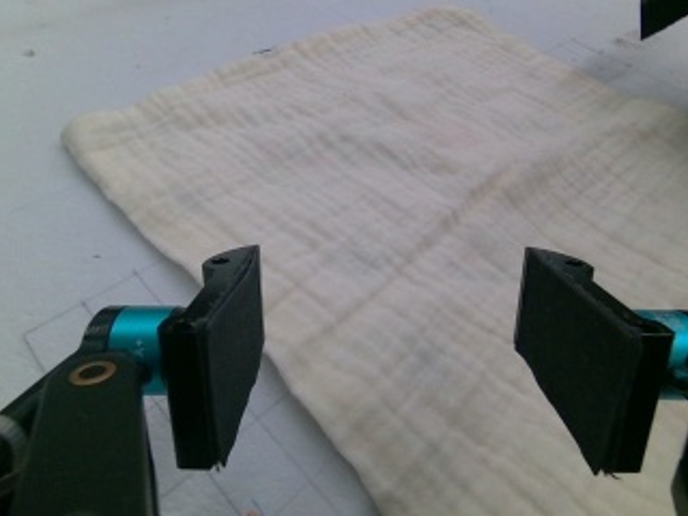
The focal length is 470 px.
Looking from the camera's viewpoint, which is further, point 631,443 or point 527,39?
point 527,39

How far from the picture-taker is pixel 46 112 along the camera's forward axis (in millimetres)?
224

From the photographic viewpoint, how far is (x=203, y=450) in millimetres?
73

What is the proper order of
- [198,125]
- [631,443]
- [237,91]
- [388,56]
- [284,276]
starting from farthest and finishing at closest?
1. [388,56]
2. [237,91]
3. [198,125]
4. [284,276]
5. [631,443]

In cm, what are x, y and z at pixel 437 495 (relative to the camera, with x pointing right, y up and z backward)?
(2.7, -6.9, -13.5)

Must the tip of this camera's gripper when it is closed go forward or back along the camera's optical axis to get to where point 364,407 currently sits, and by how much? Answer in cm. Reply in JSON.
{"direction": "forward", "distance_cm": 3.6}

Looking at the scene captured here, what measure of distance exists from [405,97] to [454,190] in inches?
3.14

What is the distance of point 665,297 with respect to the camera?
19.5 cm

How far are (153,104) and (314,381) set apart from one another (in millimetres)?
171

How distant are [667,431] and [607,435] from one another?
0.11 m

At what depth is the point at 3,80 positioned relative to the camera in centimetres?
23.7

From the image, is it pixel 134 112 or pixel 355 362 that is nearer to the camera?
pixel 355 362

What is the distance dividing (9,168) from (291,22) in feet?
0.66

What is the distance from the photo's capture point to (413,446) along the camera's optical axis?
0.14 meters

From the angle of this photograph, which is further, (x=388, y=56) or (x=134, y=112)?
(x=388, y=56)

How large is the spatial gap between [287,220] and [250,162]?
0.134 ft

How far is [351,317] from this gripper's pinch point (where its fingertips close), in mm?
60

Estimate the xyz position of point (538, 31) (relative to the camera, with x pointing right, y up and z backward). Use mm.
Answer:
(151, 176, -358)

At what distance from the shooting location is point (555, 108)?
0.935ft

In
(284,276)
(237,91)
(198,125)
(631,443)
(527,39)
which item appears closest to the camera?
(631,443)

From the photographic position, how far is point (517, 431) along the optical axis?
150 mm

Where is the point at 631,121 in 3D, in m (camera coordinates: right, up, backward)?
(0.178, 0.085, -0.287)

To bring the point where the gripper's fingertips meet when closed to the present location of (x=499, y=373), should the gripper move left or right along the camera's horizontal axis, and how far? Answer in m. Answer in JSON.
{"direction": "right", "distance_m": 0.044}

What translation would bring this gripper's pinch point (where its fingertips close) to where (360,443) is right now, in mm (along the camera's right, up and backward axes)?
(-5, -49, -29)

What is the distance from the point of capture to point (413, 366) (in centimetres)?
16.1

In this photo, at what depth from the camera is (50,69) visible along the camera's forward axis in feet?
0.81

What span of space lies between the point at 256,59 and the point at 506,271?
193mm
